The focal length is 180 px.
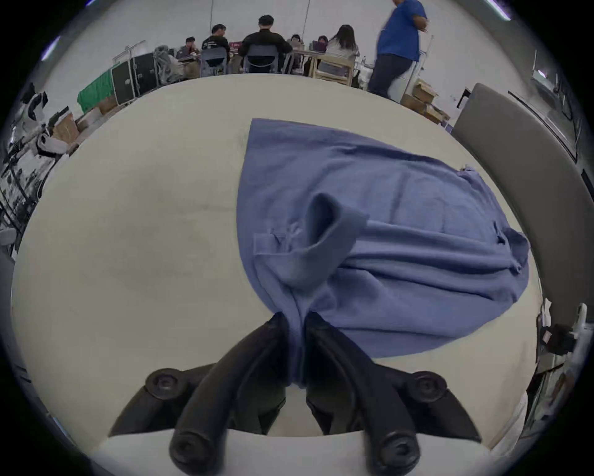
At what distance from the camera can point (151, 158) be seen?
0.215 m

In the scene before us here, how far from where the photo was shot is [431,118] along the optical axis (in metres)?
3.083

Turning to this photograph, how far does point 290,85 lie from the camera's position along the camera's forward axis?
0.500 m

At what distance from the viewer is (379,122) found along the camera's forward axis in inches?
15.72

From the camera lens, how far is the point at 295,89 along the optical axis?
474 mm

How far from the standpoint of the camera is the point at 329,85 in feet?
2.088

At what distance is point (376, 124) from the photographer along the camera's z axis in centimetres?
38.4

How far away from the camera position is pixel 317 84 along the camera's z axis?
0.601 meters
